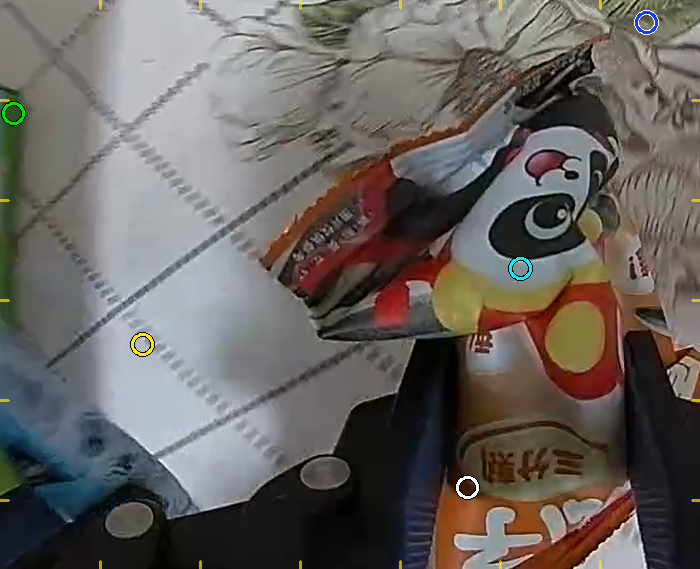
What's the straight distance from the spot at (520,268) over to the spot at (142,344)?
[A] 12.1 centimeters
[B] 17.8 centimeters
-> B
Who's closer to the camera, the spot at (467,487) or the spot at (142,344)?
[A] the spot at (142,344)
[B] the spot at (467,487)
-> B
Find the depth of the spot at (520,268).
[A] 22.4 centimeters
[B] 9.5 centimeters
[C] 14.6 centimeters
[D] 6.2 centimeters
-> B
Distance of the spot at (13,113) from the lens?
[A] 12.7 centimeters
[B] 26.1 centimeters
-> B
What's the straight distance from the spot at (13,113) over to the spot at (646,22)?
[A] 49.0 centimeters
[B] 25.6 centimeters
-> B
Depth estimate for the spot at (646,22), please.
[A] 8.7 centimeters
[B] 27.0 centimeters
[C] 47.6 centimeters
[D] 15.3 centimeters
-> D
